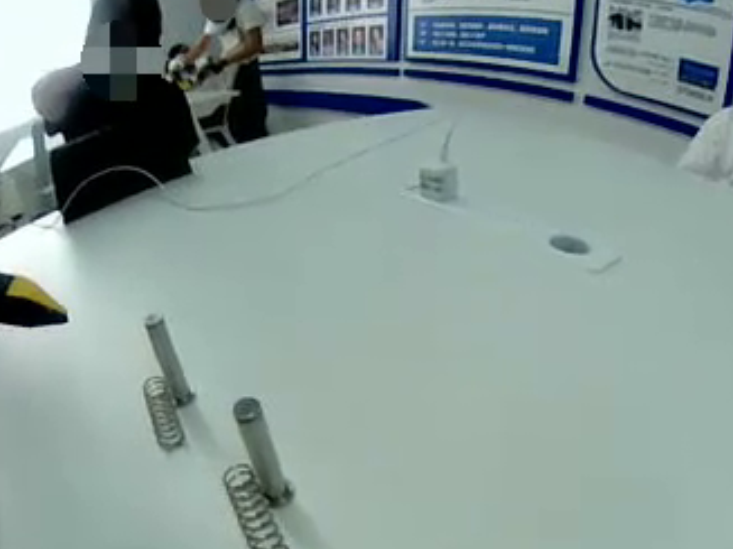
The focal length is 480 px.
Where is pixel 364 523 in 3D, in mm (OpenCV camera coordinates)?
(-4, 107, 185)

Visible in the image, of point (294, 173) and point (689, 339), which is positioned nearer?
point (689, 339)

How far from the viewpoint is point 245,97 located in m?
2.35

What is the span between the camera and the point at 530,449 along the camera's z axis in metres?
0.21

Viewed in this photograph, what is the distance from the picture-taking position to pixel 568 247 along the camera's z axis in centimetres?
42.5

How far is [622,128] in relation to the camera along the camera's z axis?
1.92 meters

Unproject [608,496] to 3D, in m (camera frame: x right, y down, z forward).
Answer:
(0.114, 0.102, 0.183)

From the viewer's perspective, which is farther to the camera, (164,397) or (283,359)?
(283,359)

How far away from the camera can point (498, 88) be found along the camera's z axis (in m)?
2.39

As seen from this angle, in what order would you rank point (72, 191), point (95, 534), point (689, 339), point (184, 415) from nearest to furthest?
point (95, 534), point (184, 415), point (689, 339), point (72, 191)

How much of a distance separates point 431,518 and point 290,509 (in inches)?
2.55

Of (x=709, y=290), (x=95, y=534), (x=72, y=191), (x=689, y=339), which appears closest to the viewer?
(x=95, y=534)

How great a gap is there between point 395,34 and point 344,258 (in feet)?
9.46

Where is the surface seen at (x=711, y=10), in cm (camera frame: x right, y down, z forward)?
(129.9, -120.4, 133.6)

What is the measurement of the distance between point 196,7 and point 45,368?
470.7cm

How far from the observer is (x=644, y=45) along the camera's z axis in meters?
1.66

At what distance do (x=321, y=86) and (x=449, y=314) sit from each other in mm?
3698

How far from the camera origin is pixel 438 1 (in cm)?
245.6

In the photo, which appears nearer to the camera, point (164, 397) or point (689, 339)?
point (164, 397)

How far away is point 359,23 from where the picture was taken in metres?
3.05

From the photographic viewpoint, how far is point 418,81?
111.50 inches

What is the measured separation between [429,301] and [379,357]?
74mm

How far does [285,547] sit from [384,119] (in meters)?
1.00
